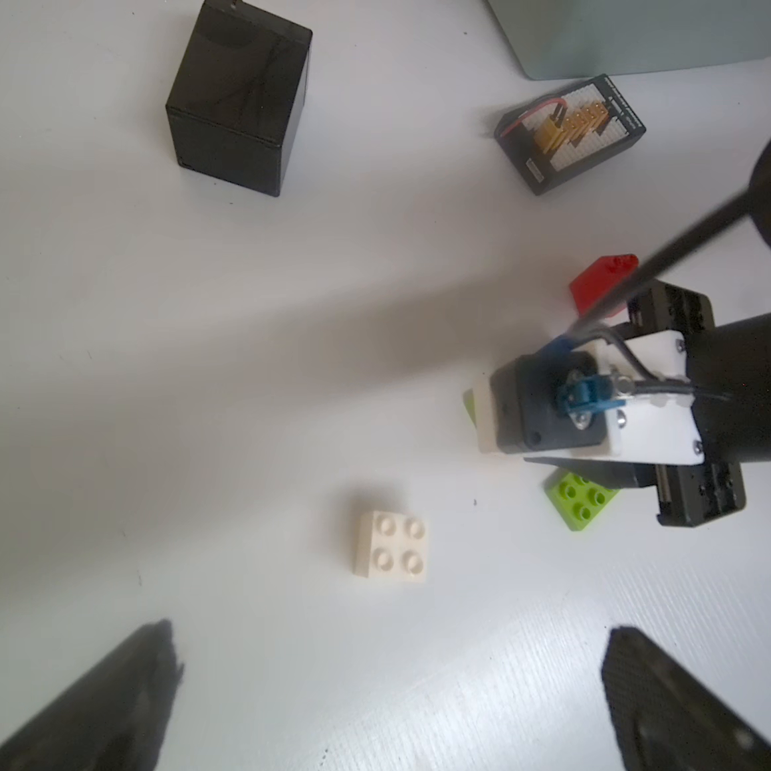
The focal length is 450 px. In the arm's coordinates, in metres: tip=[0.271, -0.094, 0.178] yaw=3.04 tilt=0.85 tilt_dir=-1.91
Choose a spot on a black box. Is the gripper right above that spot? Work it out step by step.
Black box: pixel (234, 104)
Spot straight below the gripper: (313, 600)
Gap right in the picture ≈ -0.067 m
Gap up in the picture ≈ 0.263 m
Picture right, in the arm's axes = (cos(yaw), sin(yaw)) = (cos(3.04), sin(3.04)) = (-0.995, 0.101)
Picture up, in the arm's axes = (-sin(yaw), cos(yaw)) = (-0.101, -0.995)
Move = gap right × picture right + gap up × picture up = -0.067 × (-0.995, 0.101) + 0.263 × (-0.101, -0.995) = (0.040, -0.268) m
Goal = tip + move = (0.271, -0.094) + (0.040, -0.268) = (0.311, -0.362) m
Length of the move = √(0.040² + (-0.268)²) = 0.271 m
Lined up (within 0.02 m)? 0.271 ≥ 0.02, so no
